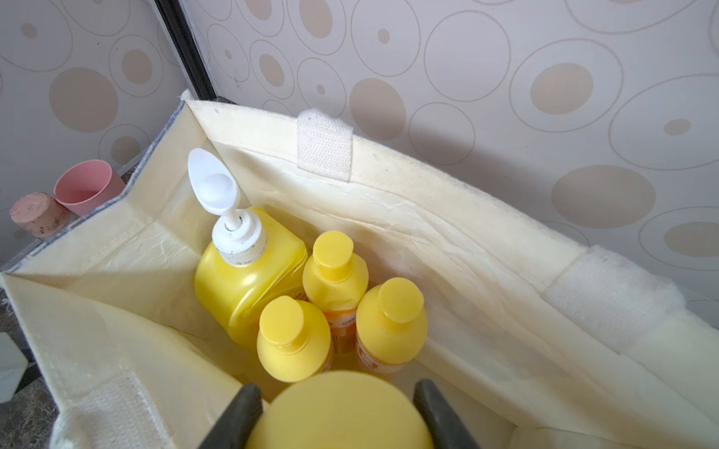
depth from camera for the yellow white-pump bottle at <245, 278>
211mm.
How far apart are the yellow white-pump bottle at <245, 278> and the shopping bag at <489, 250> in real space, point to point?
163mm.
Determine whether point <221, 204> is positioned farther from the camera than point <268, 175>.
Nope.
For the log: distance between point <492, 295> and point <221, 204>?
177mm.
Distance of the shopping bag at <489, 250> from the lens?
178mm.
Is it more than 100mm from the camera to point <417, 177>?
Yep.
